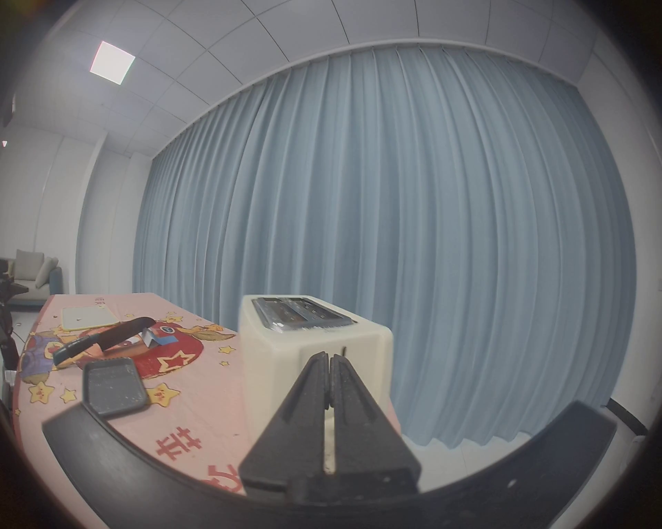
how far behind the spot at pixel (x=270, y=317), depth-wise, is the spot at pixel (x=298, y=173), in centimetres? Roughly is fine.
85 centimeters
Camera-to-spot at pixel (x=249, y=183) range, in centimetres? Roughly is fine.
116 centimeters
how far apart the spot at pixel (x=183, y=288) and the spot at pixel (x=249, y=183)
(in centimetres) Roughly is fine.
117 centimeters
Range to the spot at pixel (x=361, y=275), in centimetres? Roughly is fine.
88 centimeters
